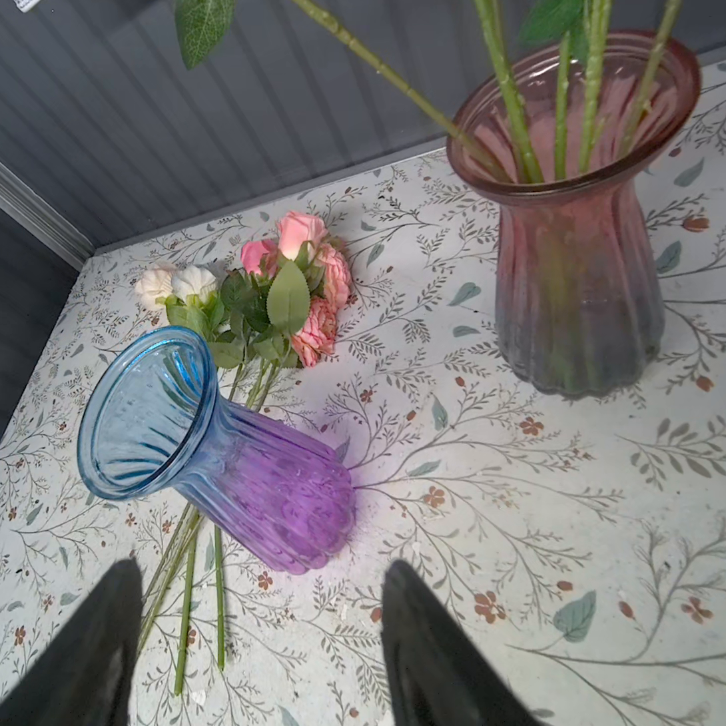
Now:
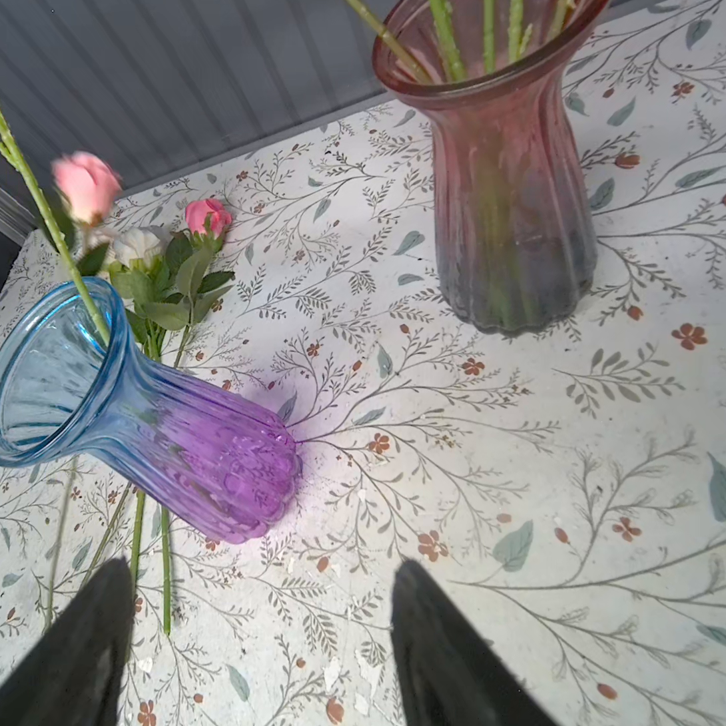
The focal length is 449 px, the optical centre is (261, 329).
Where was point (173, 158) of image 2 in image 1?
[226, 194]
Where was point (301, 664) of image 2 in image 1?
[354, 714]
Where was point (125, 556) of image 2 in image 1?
[178, 585]
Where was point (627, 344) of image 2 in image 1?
[696, 415]
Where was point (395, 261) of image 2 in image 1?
[450, 312]
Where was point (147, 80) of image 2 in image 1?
[207, 124]
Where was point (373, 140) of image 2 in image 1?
[428, 188]
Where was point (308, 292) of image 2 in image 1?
[360, 337]
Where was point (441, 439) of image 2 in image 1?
[498, 498]
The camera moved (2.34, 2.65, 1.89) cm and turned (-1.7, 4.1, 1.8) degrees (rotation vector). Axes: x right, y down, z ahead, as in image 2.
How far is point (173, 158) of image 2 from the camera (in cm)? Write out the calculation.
In image 1: (226, 194)
Lens distortion: small, but non-square pixels can throw off triangulation
Depth by eye ≈ 72.7 cm
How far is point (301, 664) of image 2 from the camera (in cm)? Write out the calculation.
In image 1: (354, 714)
Lens distortion: small, but non-square pixels can throw off triangulation
Depth by eye ≈ 31.0 cm
